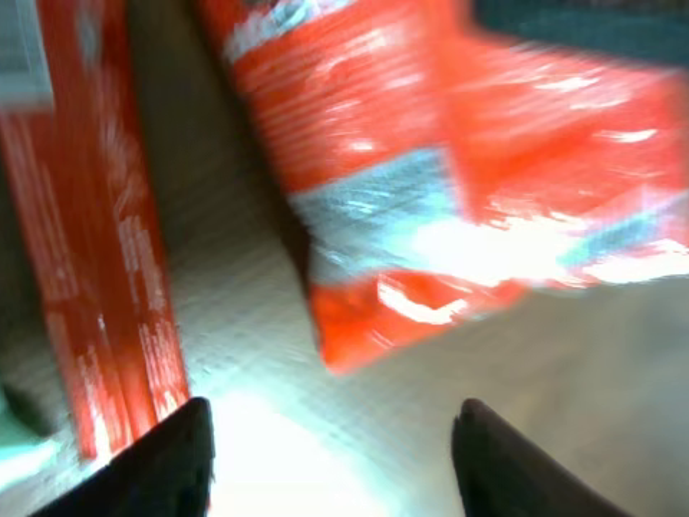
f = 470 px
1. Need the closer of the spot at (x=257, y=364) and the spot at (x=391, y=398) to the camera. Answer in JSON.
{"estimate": "spot at (x=257, y=364)"}
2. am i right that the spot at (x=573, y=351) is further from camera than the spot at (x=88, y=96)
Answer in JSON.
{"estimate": true}
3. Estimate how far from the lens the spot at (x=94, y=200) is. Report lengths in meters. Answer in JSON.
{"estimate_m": 0.096}
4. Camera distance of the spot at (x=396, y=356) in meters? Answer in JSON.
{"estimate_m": 0.142}
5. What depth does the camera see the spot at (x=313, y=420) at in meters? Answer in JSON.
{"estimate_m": 0.132}
